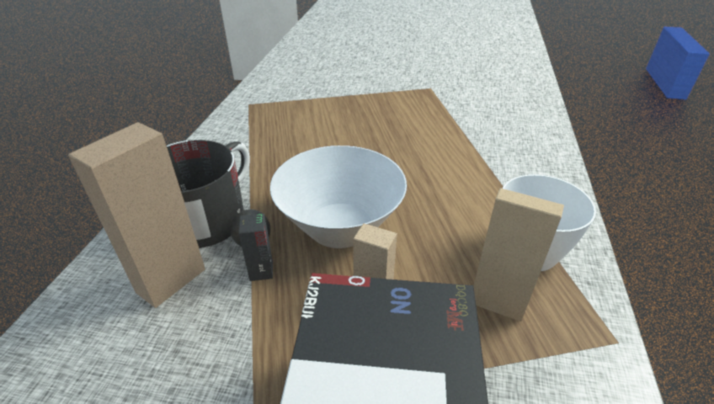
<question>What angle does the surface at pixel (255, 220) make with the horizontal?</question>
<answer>approx. 0°</answer>
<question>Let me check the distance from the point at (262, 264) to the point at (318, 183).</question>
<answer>approx. 12.6 centimetres</answer>
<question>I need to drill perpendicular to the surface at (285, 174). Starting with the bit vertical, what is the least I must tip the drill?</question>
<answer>approx. 63°</answer>
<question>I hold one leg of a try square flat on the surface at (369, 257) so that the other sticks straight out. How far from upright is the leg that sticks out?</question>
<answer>approx. 90°</answer>
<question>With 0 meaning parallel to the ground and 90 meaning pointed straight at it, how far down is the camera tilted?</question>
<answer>approx. 39°</answer>
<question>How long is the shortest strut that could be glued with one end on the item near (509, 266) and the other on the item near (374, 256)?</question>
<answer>approx. 7.0 centimetres</answer>
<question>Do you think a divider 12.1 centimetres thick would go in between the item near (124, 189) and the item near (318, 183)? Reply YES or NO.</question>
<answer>NO</answer>
